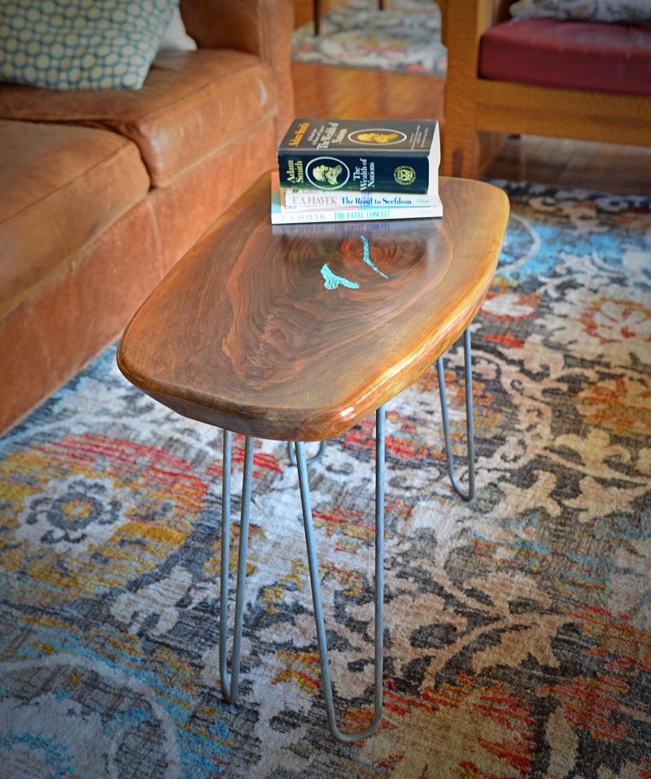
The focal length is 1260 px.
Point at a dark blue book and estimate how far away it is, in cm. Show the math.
Pixel: (360, 155)
Edges: (277, 155), (440, 156)
Size in pixels = √((440 - 277)² + (156 - 155)²) = 163 px
True size ≈ 20.6 cm
Depth = focal length · true size / size in pixels = 1260 · 20.6 / 163 = 159.2 cm
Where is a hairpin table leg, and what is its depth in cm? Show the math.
Pixel: (378, 582)
Edges: (349, 741), (381, 406)
Size in pixels = √((381 - 349)² + (741 - 406)²) = 337 px
True size ≈ 38.6 cm
Depth = focal length · true size / size in pixels = 1260 · 38.6 / 337 = 144.3 cm
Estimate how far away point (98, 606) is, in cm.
171.3
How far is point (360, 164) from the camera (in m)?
1.585
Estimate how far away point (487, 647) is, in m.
1.630
